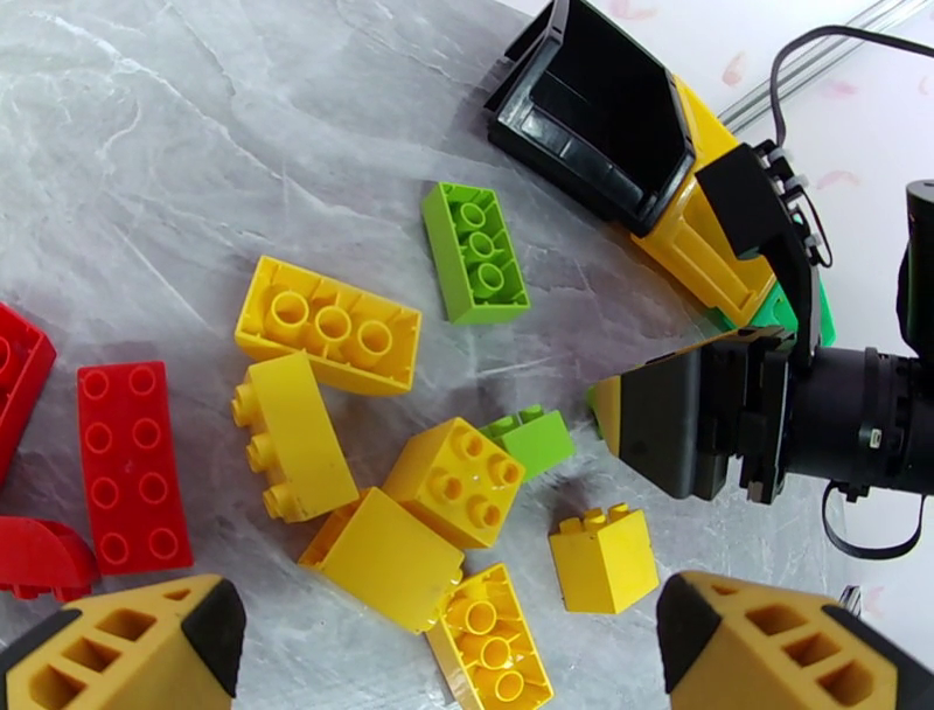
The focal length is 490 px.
Width across the long green brick at pixel (475, 252), please. Reply in plain English.
In reality, the long green brick at pixel (475, 252) is 0.038 m wide.

At what distance from the camera does the long green brick at pixel (475, 252) appear? Reply in plain English.
The distance from the camera to the long green brick at pixel (475, 252) comes out to 0.211 m.

Estimate the distance between the camera and the red brick at pixel (117, 461). Reply in plain English.
Looking through the camera, the red brick at pixel (117, 461) is about 0.115 m away.

